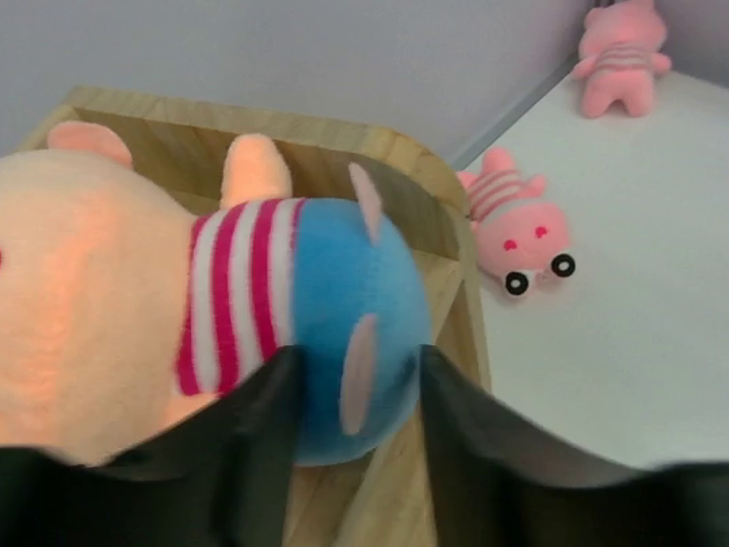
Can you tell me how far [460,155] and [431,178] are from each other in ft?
2.19

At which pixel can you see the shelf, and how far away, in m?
(382, 149), 0.187 m

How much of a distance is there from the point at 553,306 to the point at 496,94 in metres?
0.35

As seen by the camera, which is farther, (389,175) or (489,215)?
(489,215)

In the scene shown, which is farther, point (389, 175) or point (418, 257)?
point (418, 257)

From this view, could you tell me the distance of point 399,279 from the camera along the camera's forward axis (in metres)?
0.15

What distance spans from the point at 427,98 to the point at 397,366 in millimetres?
626

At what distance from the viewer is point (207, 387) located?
0.14 metres

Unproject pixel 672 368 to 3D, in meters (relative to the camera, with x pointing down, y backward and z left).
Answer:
(0.105, -0.577, -0.337)

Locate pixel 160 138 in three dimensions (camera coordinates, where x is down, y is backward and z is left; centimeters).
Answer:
(-6.1, -23.9, 9.2)

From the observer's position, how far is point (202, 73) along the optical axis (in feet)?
1.60

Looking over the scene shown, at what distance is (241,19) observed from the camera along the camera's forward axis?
488 mm

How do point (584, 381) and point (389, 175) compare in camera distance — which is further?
point (584, 381)

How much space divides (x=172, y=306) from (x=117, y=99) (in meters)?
0.14

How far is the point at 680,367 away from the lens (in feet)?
1.89

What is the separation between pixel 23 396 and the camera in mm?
136

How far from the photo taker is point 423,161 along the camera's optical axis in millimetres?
188

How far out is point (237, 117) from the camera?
0.21m
